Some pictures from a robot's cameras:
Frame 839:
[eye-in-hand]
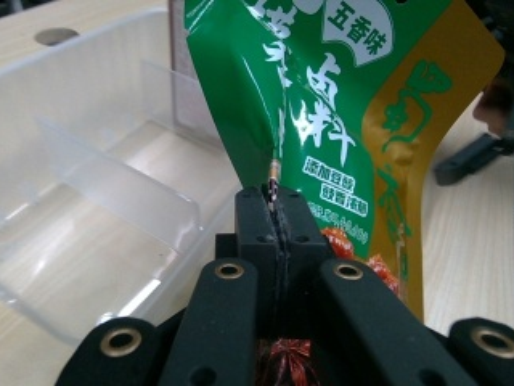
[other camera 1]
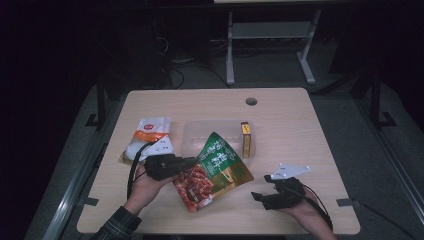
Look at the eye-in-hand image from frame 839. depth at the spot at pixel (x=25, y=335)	18.4 cm.
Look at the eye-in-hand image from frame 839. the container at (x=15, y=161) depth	21.9 cm.
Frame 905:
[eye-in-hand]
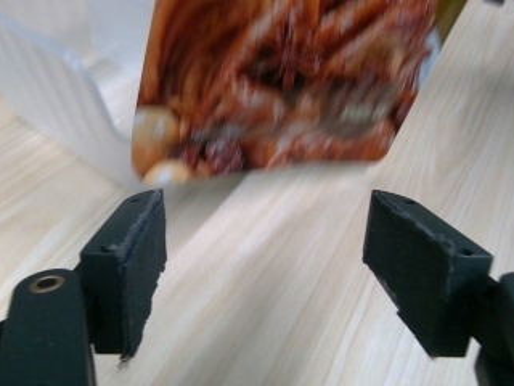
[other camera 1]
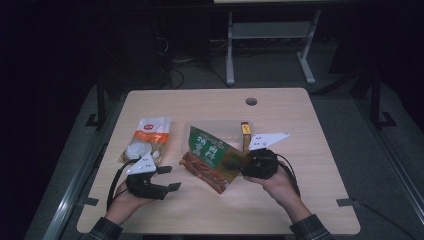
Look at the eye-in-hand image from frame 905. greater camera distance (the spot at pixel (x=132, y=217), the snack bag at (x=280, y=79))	The snack bag at (x=280, y=79).
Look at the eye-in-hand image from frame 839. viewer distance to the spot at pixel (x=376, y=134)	16.3 cm.
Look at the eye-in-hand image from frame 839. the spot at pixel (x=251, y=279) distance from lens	6.7 cm.
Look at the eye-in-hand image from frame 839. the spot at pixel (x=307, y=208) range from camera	9.3 cm.
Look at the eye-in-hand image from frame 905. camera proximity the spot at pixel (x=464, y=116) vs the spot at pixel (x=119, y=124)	The spot at pixel (x=119, y=124).
